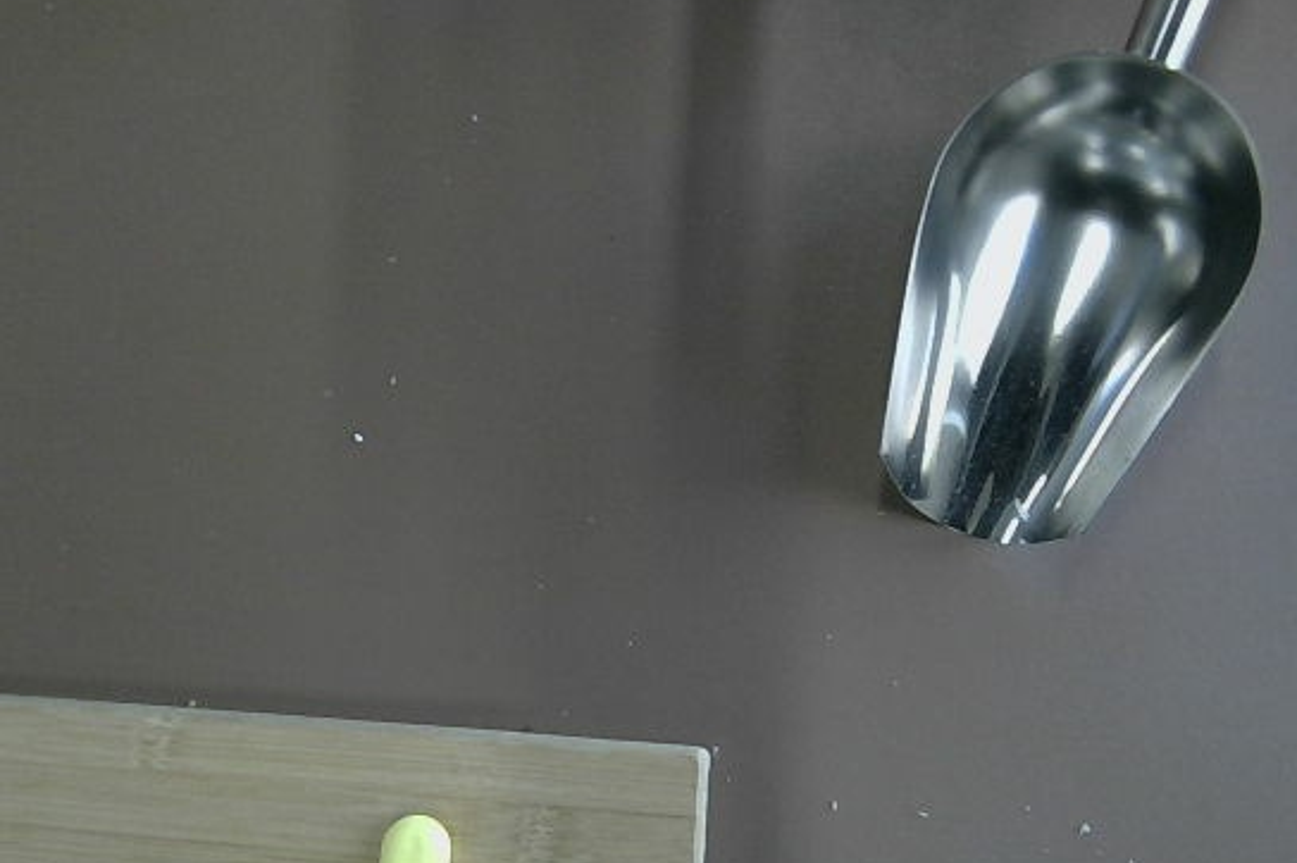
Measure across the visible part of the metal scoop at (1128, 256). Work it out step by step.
Physical span ~ 9.5 cm
Edges: (926, 206), (1241, 285)
Span in the image = sqrt((1241 - 926)**2 + (285 - 206)**2) = 325 px
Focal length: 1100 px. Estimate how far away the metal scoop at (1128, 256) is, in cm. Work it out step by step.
Distance from the camera = focal length * physical span / span in the image = 1100 * 9.5 / 325 = 32.2 cm
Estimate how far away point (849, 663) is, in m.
0.367
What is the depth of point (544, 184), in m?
0.382
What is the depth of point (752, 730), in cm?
36.9
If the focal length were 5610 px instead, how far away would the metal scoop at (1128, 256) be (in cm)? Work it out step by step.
Distance from the camera = focal length * physical span / span in the image = 5610 * 9.5 / 325 = 164.0 cm
